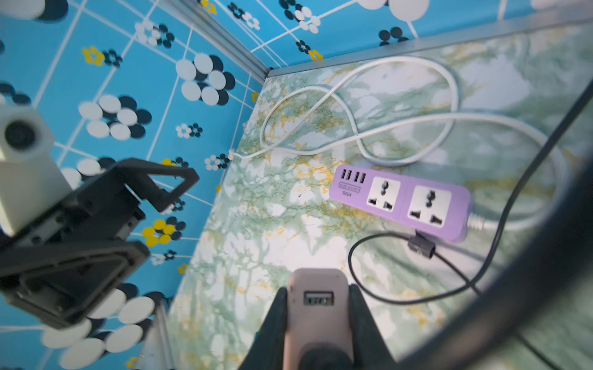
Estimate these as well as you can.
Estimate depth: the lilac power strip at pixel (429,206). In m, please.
Depth: 0.212 m.
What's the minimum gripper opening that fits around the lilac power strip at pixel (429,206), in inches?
1.9 in or so.
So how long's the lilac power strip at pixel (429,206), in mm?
I'd say 155 mm.
